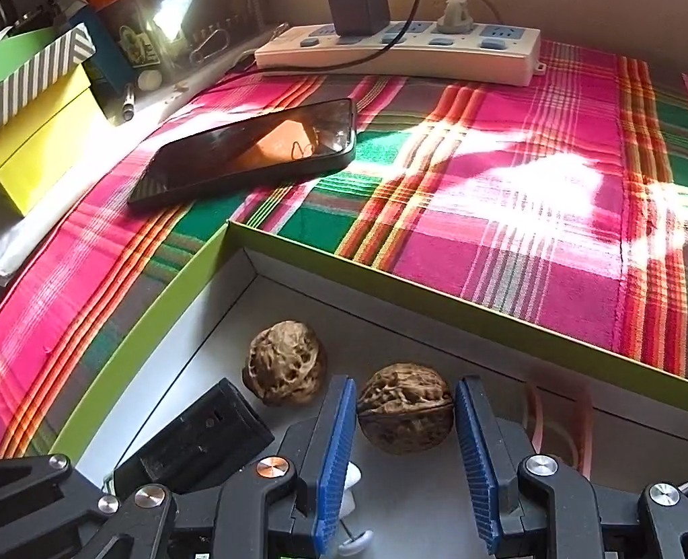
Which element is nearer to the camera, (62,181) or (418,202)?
(418,202)

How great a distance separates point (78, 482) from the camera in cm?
10.4

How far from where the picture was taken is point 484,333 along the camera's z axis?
12.1 centimetres

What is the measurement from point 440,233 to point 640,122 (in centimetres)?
17.6

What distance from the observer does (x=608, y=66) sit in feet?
0.868

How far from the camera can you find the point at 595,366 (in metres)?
0.101

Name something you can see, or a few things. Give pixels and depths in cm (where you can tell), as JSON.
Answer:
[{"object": "walnut", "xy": [405, 408], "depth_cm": 11.2}, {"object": "pink rubber band", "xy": [559, 422]}]

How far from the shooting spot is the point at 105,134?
1.294 feet

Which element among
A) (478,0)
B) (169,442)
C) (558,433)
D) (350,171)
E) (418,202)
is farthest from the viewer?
(478,0)

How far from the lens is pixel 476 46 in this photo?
0.852ft

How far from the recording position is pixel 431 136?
0.232m

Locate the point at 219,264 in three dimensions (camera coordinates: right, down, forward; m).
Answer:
(-0.053, -0.006, 0.171)

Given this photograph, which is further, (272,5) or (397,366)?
(272,5)

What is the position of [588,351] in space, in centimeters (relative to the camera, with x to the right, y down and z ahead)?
(6.7, 2.0, 9.9)

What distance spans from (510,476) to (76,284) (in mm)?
271

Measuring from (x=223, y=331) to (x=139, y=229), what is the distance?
0.122 m

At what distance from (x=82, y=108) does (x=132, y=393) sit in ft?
1.224

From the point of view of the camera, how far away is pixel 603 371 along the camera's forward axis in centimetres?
10.1
